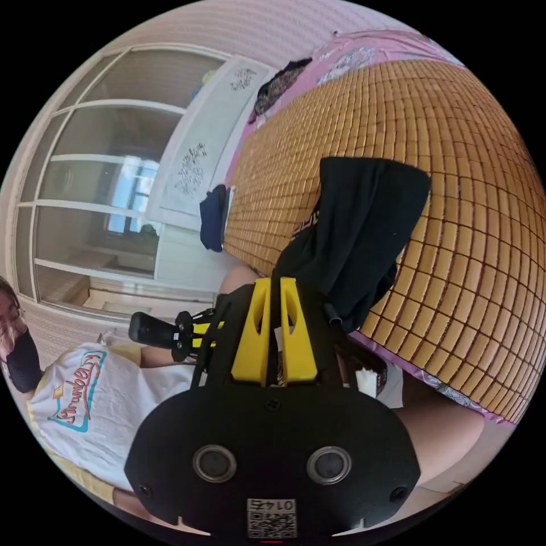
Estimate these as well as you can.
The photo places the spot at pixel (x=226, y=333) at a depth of 74 mm.
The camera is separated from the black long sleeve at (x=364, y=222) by 189 mm.
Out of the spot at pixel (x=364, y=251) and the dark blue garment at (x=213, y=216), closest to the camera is the spot at pixel (x=364, y=251).
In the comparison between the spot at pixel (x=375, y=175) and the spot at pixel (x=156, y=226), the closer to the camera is the spot at pixel (x=375, y=175).
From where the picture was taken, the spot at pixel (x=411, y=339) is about 160 mm away.
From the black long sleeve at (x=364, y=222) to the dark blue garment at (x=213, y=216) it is 842 mm.
